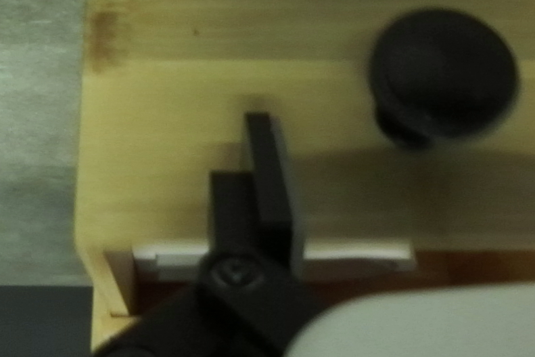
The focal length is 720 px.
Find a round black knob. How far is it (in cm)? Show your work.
Location: (445, 76)
Edges: (370, 90), (514, 59)
Apparent size = √((514 - 370)² + (90 - 59)²) = 147 px
Actual size ≈ 3.2 cm
Distance from the camera = focal length · actual size / apparent size = 720 · 3.2 / 147 = 15.7 cm
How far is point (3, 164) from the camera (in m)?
0.346
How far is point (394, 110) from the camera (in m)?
0.158
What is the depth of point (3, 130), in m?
0.305
